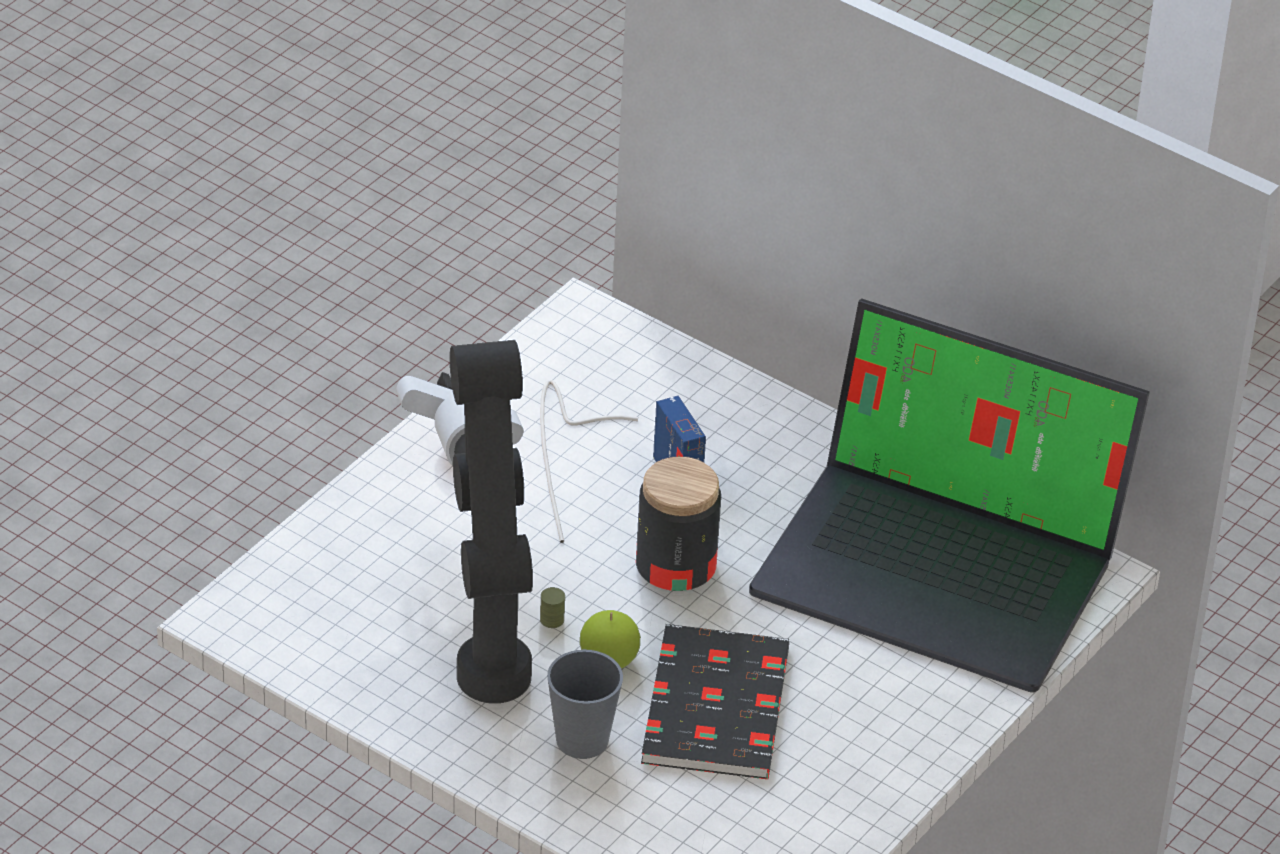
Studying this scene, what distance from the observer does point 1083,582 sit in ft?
15.915

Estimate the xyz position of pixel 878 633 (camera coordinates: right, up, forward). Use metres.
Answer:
(0.255, -0.221, 4.781)

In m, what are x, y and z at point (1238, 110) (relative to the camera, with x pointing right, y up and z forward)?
(0.837, 0.443, 6.249)

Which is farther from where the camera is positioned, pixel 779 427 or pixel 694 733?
pixel 779 427

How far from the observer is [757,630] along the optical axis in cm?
479.3

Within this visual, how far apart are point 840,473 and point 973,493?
154mm

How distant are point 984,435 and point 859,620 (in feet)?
0.852

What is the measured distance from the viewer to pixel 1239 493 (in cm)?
634.7

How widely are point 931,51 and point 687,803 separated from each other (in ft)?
2.829

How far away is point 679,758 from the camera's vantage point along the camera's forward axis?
4.625 m

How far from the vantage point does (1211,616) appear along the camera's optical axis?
6157mm

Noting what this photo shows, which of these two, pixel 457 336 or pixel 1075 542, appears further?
pixel 457 336

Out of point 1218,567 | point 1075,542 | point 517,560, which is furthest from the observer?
point 1218,567

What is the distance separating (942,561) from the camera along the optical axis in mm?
4865

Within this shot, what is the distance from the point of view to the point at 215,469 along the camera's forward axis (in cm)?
630.0

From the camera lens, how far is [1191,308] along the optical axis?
4.785 metres

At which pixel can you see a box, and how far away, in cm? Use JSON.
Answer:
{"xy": [677, 432], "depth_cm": 489.7}

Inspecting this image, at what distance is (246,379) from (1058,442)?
1.896 m

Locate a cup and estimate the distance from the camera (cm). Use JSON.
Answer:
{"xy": [584, 701], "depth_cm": 457.1}
